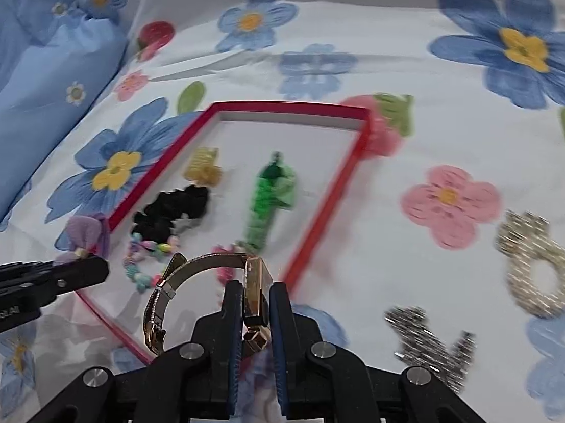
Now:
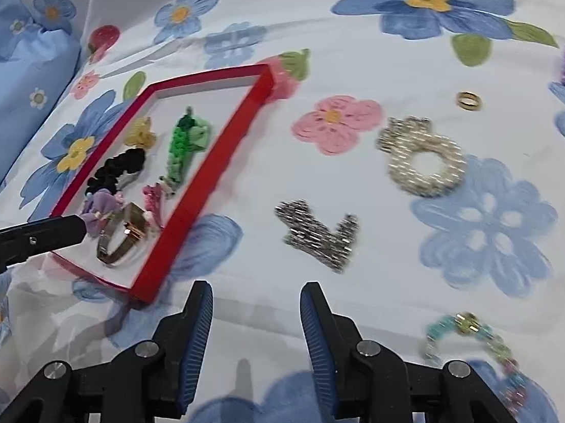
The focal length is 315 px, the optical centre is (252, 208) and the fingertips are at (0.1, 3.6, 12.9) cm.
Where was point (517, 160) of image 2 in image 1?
out of view
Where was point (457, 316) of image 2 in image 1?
out of view
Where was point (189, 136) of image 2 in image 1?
[274, 190]
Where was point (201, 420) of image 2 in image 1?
out of view
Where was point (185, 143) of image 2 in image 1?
[270, 200]
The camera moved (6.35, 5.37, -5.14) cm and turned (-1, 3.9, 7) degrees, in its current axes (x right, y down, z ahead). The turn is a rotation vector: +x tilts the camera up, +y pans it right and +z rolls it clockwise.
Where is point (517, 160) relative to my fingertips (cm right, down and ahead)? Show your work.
Same point in image 1: out of view, so can't triangulate
Depth ≈ 17.3 cm
Right of the camera ≈ 20.1 cm
Down from the camera ≈ -3.7 cm
Offset = (right, down, depth) − fingertips = (20.1, -3.7, 17.3) − (0.1, 3.6, 12.9) = (20.0, -7.3, 4.4) cm
Would the fingertips close on that exact spot? no
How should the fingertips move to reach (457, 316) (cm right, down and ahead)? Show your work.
Same point in image 1: out of view, so can't triangulate
Depth ≈ 13.6 cm
Right of the camera ≈ 11.1 cm
Down from the camera ≈ 5.8 cm
Offset = (right, down, depth) − fingertips = (11.1, 5.8, 13.6) − (0.1, 3.6, 12.9) = (11.0, 2.2, 0.7) cm
Would the fingertips close on that exact spot? no
